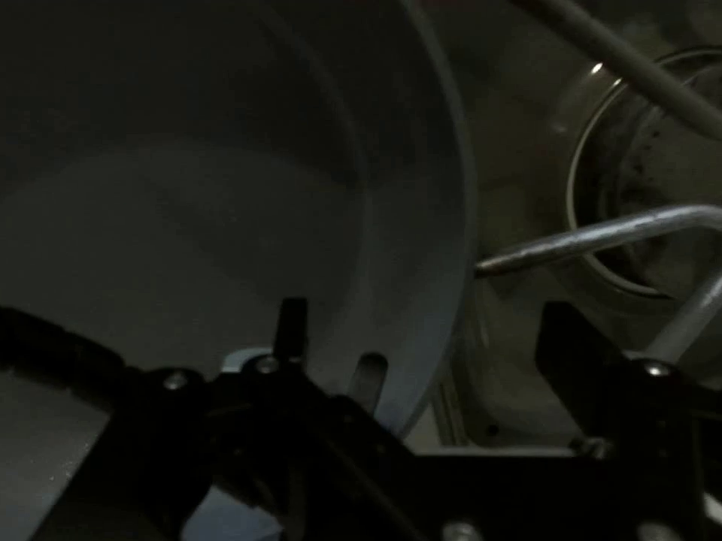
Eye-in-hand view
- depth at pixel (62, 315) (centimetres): 18.8
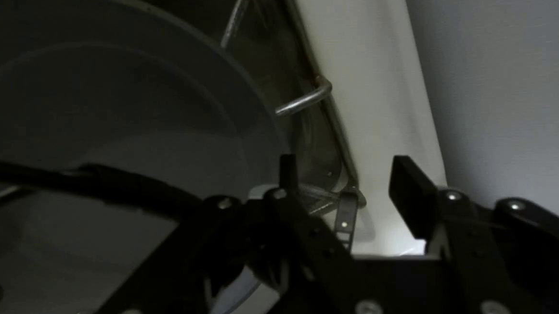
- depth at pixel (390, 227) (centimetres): 32.8
